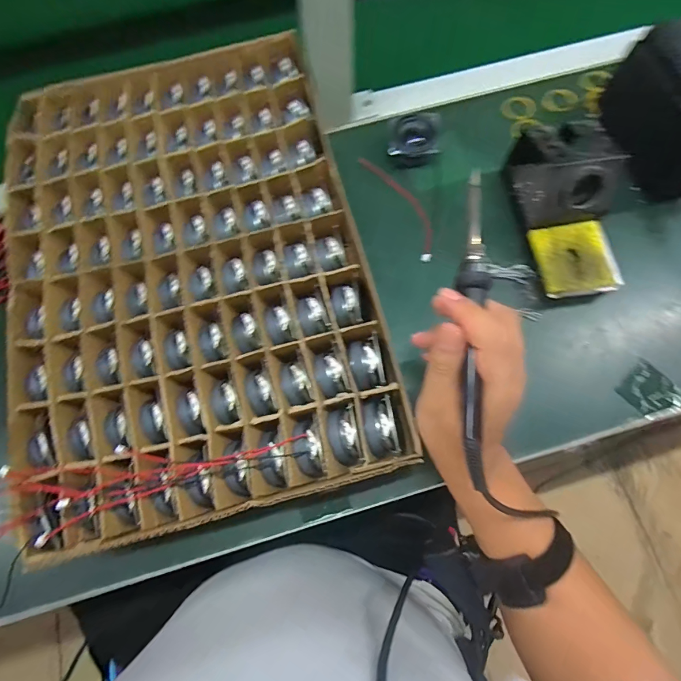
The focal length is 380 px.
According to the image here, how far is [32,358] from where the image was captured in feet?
1.05

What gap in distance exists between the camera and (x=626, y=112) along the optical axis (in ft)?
1.31

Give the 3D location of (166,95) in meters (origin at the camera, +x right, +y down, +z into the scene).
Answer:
(-0.173, -0.243, 0.399)

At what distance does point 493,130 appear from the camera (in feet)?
1.44

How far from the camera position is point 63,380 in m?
0.31

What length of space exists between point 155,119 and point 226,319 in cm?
21.9

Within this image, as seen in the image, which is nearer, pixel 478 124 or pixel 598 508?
pixel 478 124

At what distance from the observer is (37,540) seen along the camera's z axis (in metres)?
0.27

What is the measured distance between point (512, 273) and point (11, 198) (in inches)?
18.11

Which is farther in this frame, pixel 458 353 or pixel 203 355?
pixel 203 355

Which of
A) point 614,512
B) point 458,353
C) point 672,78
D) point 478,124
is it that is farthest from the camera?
point 614,512

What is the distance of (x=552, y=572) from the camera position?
26.3 centimetres

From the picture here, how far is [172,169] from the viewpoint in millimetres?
368

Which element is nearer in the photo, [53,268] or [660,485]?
[53,268]

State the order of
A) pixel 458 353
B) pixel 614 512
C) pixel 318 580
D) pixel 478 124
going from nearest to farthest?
pixel 458 353
pixel 318 580
pixel 478 124
pixel 614 512

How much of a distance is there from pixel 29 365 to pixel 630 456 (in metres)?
1.24

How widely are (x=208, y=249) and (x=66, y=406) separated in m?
0.17

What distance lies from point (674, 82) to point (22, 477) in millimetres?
636

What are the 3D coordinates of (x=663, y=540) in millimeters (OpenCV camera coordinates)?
(815, 504, 926)

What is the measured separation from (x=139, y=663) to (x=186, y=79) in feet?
1.69

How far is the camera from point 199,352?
32.1 centimetres

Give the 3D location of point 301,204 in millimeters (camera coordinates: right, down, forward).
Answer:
(-35, -124, 360)

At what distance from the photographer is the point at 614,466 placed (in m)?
0.97
